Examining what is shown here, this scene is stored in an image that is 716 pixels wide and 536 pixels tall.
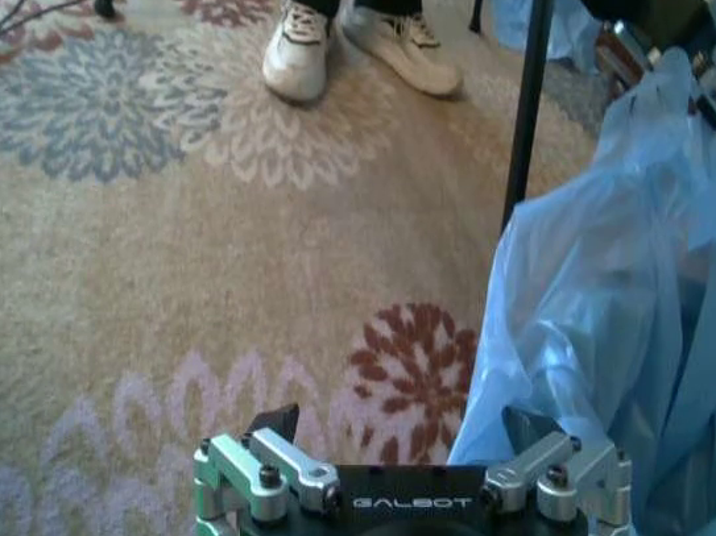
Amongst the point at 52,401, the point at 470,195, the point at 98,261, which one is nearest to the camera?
the point at 52,401

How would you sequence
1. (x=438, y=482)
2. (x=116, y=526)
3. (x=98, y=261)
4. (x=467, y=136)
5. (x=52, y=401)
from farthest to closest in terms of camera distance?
1. (x=467, y=136)
2. (x=98, y=261)
3. (x=52, y=401)
4. (x=116, y=526)
5. (x=438, y=482)

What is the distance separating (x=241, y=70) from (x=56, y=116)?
0.979ft

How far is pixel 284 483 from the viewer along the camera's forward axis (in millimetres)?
125

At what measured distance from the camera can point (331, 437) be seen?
1.488ft

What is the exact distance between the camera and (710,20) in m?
0.268

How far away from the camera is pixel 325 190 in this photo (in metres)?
0.669

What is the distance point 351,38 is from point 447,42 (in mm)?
258

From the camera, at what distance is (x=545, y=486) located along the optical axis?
0.120m

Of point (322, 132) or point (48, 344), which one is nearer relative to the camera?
point (48, 344)

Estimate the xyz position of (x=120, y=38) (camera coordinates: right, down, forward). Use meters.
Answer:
(-0.423, -0.307, 0.789)

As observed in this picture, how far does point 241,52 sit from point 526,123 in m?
0.595

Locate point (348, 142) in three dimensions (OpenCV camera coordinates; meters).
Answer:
(-0.015, -0.162, 0.749)

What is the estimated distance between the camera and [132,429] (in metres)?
0.420

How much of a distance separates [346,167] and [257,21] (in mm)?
389

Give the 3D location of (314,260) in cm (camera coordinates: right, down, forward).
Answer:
(-5.8, -0.7, 58.6)

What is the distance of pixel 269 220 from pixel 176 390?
8.86 inches

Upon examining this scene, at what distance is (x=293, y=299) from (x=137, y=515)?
23.9cm

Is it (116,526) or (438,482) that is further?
(116,526)

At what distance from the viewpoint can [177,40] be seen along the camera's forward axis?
2.701ft

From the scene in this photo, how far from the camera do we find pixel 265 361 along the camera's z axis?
487 millimetres

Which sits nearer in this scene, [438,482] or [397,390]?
[438,482]

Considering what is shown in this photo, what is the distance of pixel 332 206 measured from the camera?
0.652 metres
